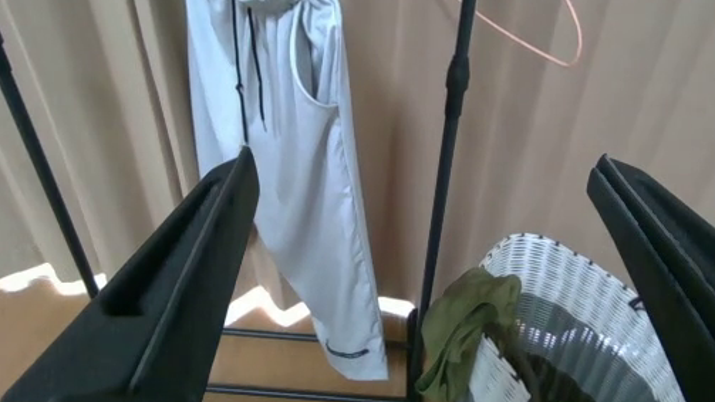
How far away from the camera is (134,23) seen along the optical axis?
29.19 inches

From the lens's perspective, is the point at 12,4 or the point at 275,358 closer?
the point at 12,4

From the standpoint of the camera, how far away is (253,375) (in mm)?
1060

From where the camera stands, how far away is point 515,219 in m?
1.022

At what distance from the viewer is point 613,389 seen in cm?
80.9

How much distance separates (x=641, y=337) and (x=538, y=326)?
21.6 centimetres

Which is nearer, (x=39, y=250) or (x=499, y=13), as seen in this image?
(x=499, y=13)

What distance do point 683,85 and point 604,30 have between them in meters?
0.186

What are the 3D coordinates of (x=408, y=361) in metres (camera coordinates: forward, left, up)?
(1.061, -0.120, -0.369)

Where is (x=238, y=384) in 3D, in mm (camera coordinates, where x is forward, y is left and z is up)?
(1046, 261, -405)

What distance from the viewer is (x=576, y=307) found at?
2.784ft

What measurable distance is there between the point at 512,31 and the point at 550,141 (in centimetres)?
25.1

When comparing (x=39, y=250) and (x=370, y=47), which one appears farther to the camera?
(x=39, y=250)

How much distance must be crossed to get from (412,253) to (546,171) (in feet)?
1.195

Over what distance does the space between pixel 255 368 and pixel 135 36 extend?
0.729 meters

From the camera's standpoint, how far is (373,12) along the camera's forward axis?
76.2 centimetres

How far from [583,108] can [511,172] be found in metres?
0.192

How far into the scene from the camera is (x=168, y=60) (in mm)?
786

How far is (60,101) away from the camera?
85.2cm

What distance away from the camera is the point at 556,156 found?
934 millimetres

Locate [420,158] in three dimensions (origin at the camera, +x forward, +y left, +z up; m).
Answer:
(0.940, -0.130, 0.088)
